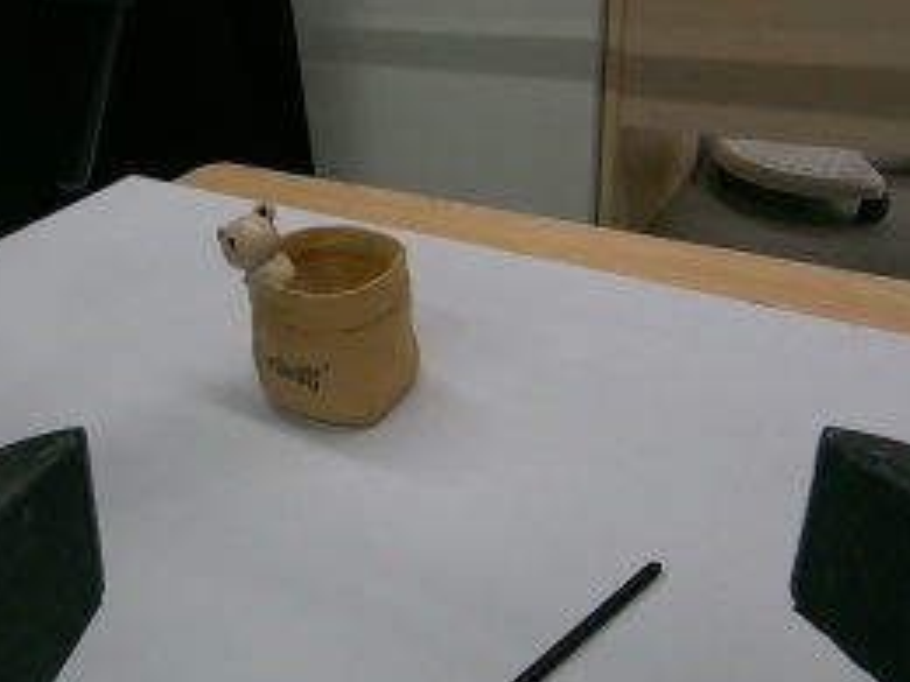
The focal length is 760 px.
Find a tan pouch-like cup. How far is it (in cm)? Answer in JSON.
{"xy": [334, 320], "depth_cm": 34.0}
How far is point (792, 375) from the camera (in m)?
0.373
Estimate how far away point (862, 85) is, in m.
1.231
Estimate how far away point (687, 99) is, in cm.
139.4
